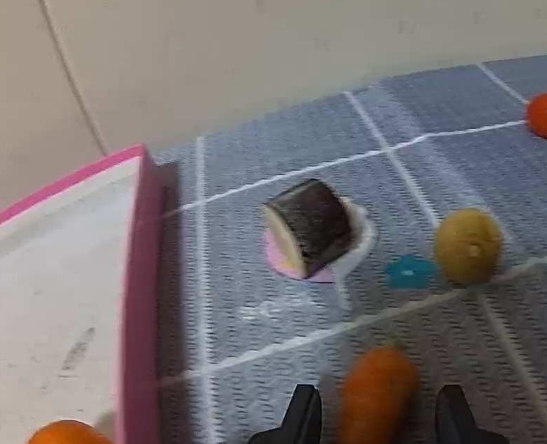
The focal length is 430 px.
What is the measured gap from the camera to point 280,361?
143 millimetres

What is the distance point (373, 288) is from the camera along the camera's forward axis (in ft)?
0.513

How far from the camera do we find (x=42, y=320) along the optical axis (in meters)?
0.196

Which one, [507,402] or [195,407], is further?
[195,407]

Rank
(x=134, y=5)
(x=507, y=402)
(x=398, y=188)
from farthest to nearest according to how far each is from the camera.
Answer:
(x=134, y=5)
(x=398, y=188)
(x=507, y=402)

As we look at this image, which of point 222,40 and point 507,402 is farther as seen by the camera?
point 222,40

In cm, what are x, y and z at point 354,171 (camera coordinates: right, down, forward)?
(4.0, -2.6, 21.5)

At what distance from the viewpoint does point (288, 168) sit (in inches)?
9.14

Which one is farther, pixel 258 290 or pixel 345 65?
pixel 345 65

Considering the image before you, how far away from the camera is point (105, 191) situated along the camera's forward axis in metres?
0.247

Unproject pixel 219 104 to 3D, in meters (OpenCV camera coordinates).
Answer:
(-0.040, -0.081, 0.292)

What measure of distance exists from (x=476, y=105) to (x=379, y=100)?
6.2 centimetres

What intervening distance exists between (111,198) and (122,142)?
0.207 feet

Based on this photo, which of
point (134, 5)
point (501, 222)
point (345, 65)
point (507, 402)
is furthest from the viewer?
point (345, 65)

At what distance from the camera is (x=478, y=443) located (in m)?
0.074

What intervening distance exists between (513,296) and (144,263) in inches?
5.87

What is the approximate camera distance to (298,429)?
9.0 centimetres

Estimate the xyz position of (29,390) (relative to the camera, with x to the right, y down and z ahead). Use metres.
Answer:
(-0.117, 0.070, 0.164)

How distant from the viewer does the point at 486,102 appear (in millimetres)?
241

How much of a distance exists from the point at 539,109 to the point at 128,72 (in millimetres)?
252

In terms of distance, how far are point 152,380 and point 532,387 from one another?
0.432 ft

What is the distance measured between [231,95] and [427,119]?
133 mm

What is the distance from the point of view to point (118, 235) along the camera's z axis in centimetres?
22.7
